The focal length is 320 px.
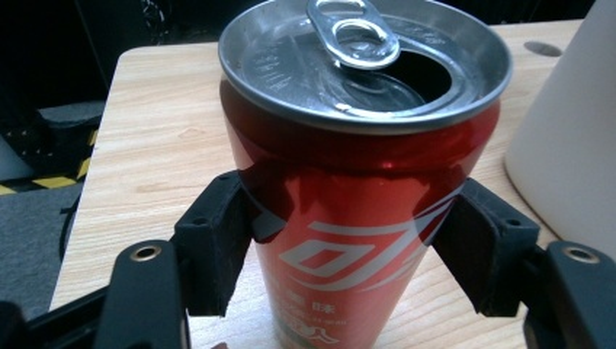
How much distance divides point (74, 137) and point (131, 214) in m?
1.054

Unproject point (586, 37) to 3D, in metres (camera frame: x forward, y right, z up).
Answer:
(0.188, 0.168, 0.082)

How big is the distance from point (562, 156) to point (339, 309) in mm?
202

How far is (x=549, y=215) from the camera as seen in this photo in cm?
21.7

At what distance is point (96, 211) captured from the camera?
0.209 metres

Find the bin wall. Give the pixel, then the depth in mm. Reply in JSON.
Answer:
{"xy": [574, 146], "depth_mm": 196}

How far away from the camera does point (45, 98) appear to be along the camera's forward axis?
1.124 m

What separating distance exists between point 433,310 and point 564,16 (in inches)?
65.13

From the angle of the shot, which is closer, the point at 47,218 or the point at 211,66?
the point at 211,66

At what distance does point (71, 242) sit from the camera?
19.2cm

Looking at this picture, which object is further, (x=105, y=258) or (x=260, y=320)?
(x=105, y=258)

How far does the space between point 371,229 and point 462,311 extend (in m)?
0.149

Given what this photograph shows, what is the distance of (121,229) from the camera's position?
7.91 inches

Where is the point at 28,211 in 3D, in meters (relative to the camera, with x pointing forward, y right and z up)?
(0.884, -0.789, -0.107)

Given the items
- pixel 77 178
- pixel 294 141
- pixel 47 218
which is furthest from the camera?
pixel 77 178

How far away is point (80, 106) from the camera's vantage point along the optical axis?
1167mm

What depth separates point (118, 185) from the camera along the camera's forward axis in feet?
0.741

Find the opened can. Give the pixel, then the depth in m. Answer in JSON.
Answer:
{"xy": [356, 181], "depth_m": 0.056}

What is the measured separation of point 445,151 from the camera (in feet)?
0.184
